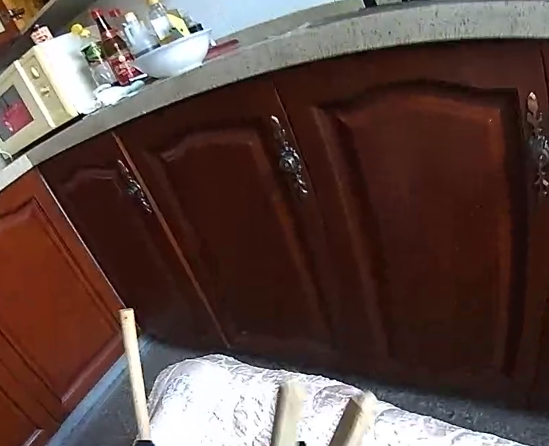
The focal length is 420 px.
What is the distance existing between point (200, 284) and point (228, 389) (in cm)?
73.1

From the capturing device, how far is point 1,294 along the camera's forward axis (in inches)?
37.70

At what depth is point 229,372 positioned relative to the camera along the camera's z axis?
0.348 m

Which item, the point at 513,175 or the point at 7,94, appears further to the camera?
the point at 7,94

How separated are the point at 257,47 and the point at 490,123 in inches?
13.47

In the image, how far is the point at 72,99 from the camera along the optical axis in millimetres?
1178

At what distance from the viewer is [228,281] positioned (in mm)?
983

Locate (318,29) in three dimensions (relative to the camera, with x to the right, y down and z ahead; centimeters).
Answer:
(6.9, -27.8, 55.0)

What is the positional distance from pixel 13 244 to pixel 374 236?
0.927 metres

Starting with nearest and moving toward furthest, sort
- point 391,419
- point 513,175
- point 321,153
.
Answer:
point 391,419 < point 513,175 < point 321,153

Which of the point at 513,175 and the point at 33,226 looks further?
the point at 33,226

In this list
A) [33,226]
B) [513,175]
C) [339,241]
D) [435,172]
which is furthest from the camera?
[33,226]

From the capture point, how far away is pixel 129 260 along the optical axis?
113.2 cm

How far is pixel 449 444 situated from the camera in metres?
0.223

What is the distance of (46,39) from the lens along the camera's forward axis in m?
1.148

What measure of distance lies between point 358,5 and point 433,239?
686mm

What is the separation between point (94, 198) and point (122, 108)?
0.331 meters

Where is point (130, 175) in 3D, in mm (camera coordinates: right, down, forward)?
(-319, -119, 922)

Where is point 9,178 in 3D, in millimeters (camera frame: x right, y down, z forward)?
(-715, -172, 1011)

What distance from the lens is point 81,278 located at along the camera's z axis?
1.182 metres

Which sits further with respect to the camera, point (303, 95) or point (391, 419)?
point (303, 95)

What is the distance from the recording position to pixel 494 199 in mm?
572

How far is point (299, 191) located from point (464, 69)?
36.2 cm
